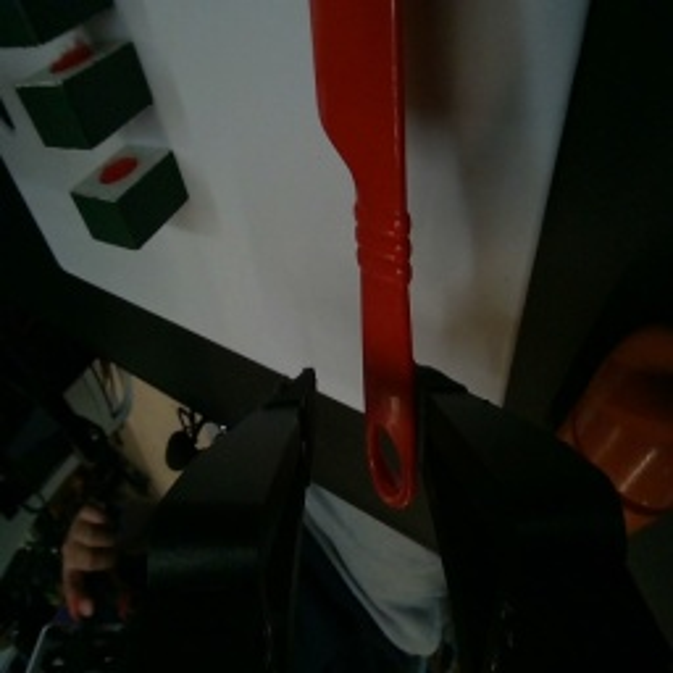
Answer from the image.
Between pixel <22, 193> and pixel <579, 151>, the one lying at greater depth is pixel <22, 193>.
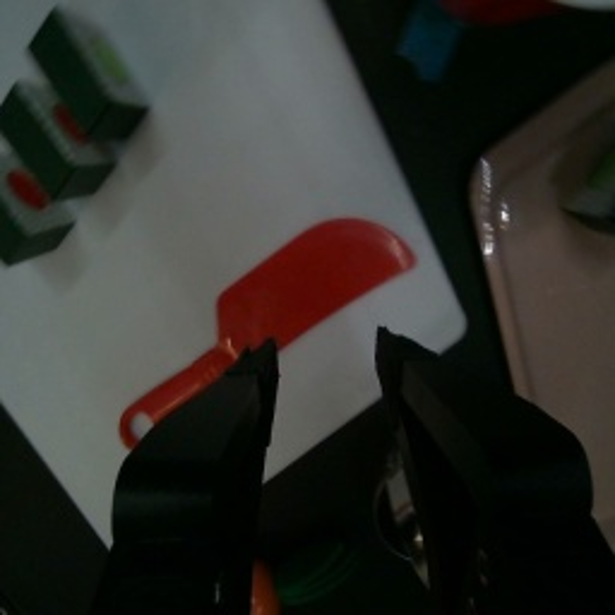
Between pixel <8, 231> and pixel <116, 263>, the one lying at greater depth is pixel <116, 263>.
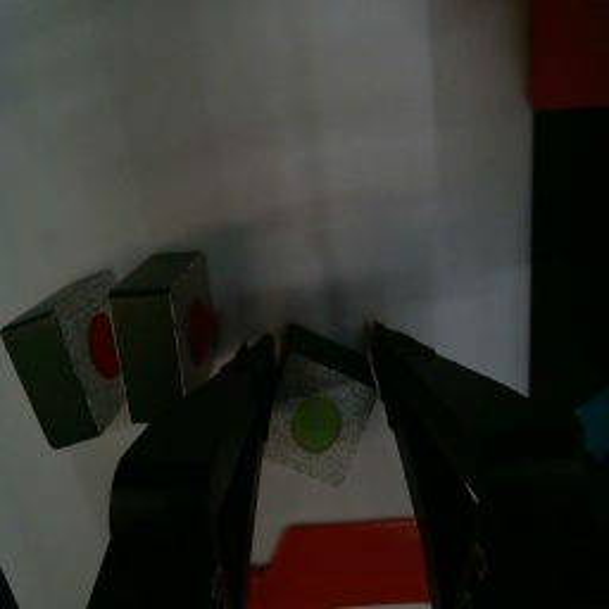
Between pixel <403, 538> and pixel <534, 474>, the one lying at greater depth is pixel <403, 538>.
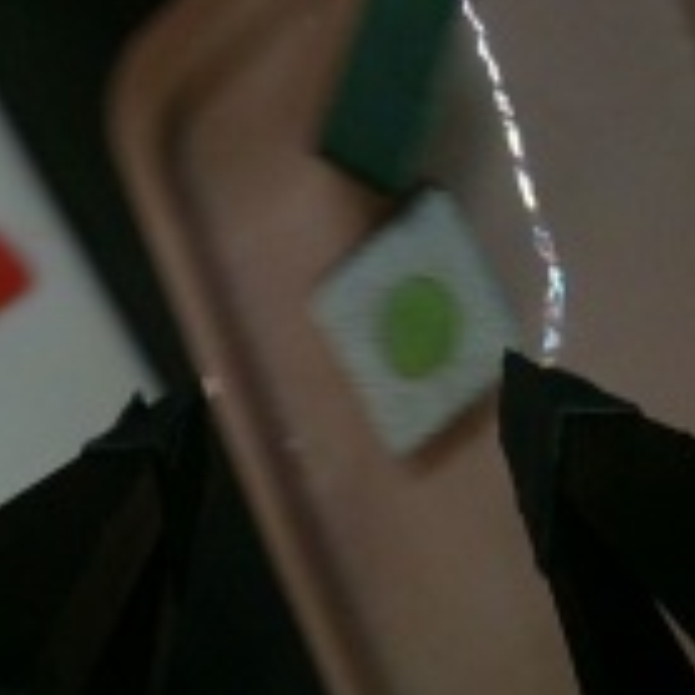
Between pixel <632, 465> and pixel <551, 662>, the one lying at greater depth is pixel <551, 662>.
